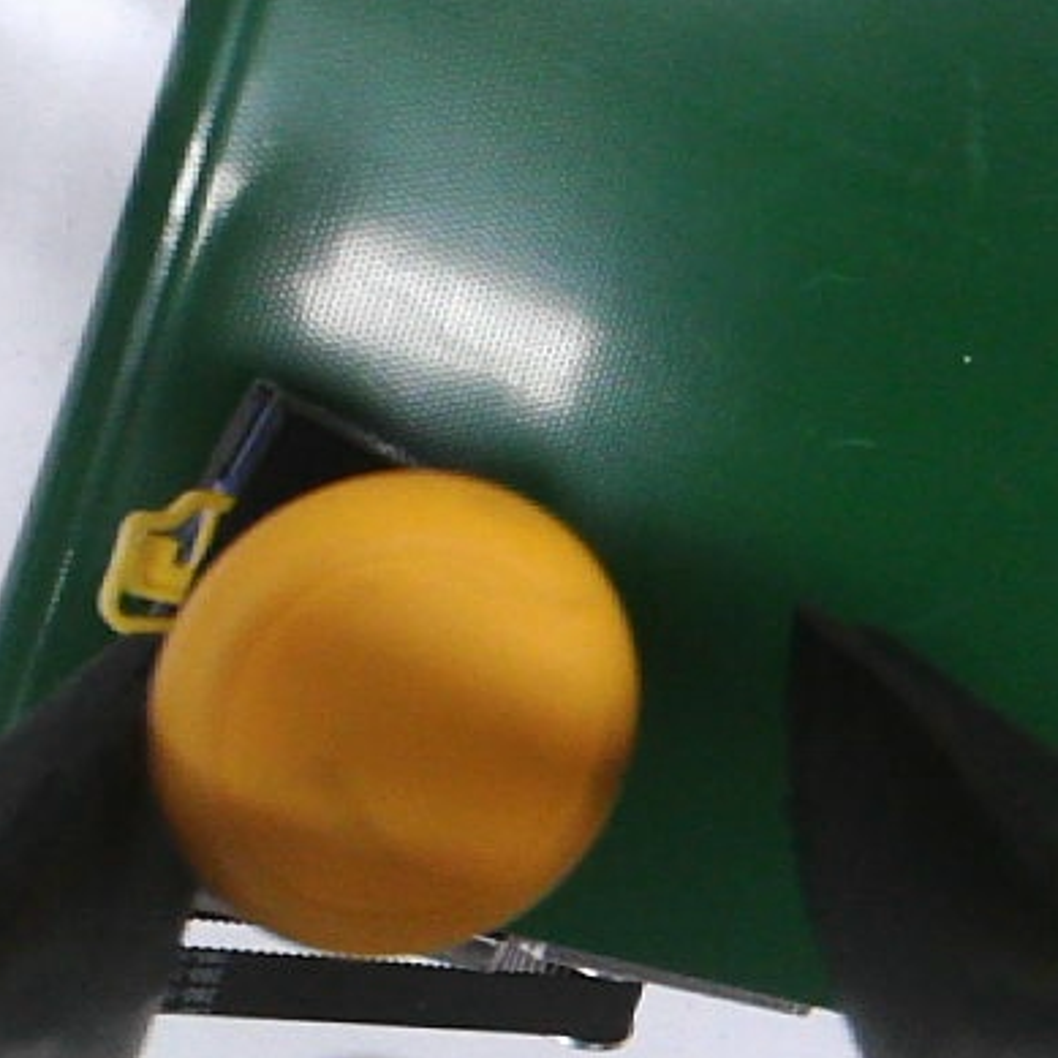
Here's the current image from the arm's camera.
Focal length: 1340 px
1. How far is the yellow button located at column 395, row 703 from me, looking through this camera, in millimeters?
104 millimeters
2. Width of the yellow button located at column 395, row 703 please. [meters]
0.039 meters
